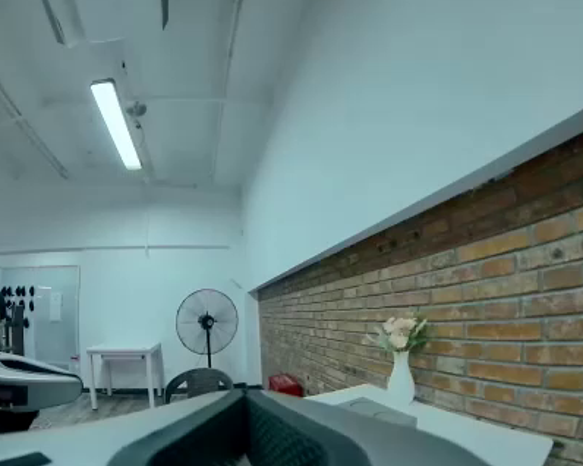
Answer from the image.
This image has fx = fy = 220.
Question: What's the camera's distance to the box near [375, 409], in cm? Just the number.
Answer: 54.3

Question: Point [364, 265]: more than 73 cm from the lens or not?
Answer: yes

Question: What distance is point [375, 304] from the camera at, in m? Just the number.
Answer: 0.954

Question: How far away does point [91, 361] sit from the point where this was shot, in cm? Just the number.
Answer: 159.2

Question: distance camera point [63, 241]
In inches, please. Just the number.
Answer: 89.1

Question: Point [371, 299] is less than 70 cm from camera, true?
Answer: no

